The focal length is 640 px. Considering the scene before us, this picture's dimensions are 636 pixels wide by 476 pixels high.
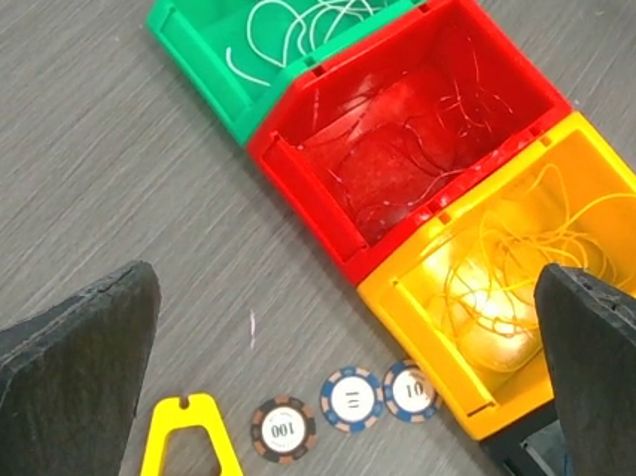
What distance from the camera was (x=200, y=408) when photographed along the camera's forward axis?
402 millimetres

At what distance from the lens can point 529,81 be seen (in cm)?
41.5

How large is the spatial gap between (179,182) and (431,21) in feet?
0.684

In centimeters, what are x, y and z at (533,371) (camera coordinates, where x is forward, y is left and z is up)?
(39.7, -13.5, -8.3)

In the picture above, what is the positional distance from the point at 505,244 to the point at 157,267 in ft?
0.799

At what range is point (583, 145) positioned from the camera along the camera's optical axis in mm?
407

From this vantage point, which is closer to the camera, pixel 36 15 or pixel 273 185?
pixel 273 185

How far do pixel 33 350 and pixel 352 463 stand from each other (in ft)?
1.135

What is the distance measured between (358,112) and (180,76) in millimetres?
135

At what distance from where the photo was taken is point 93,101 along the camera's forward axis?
0.473 m

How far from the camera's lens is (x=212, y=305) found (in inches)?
17.18

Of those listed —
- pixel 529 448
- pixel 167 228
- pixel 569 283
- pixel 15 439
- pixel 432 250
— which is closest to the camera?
pixel 15 439

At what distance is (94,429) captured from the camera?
116 millimetres

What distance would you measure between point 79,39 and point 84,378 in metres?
0.437

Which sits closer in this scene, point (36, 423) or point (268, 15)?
point (36, 423)

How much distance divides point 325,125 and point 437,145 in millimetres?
85

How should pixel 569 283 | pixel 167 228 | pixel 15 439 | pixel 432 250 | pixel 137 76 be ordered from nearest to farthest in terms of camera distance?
pixel 15 439
pixel 569 283
pixel 432 250
pixel 167 228
pixel 137 76

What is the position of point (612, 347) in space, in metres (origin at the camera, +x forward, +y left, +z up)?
(0.104, -0.049, -0.018)

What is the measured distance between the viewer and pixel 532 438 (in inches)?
15.02

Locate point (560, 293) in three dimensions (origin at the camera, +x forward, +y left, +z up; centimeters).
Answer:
(13.0, -5.0, -1.2)

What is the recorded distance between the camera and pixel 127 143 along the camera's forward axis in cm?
46.5

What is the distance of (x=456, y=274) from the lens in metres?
0.449

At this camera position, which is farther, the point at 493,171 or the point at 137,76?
the point at 137,76
